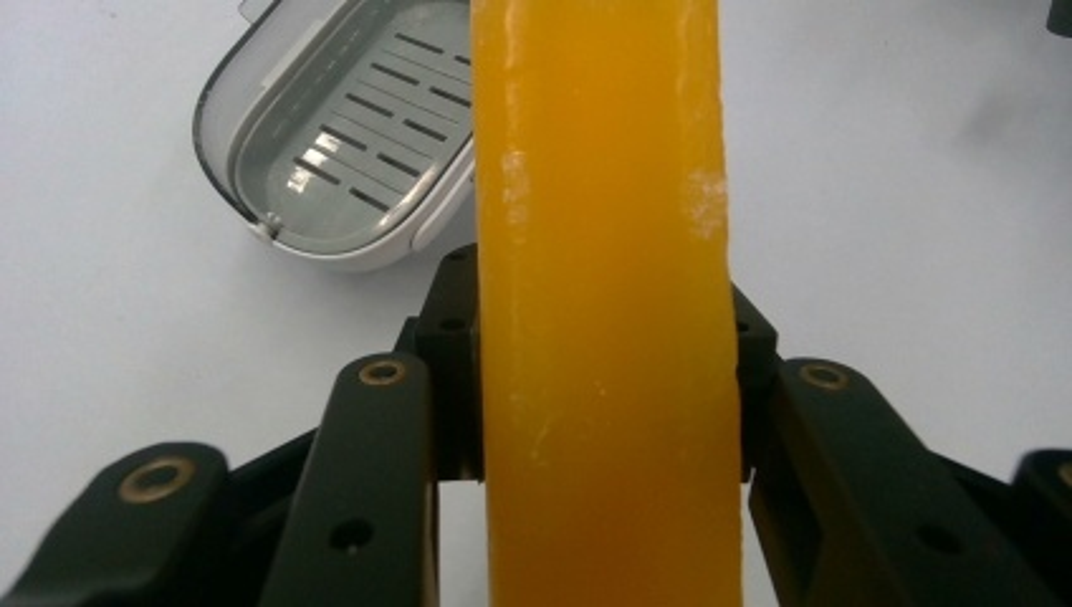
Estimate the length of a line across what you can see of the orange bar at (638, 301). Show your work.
Real span ~ 3.4 cm
Edges: (480, 307), (728, 299)
Apparent span = sqrt((728 - 480)**2 + (307 - 299)**2) = 248 px
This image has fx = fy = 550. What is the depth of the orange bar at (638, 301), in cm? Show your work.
Distance from the camera = focal length * real span / apparent span = 550 * 3.4 / 248 = 7.5 cm
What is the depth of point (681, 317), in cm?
7.4
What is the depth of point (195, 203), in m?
0.234
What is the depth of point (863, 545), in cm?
5.2
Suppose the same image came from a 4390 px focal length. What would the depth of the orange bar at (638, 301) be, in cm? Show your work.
Distance from the camera = focal length * real span / apparent span = 4390 * 3.4 / 248 = 60.2 cm
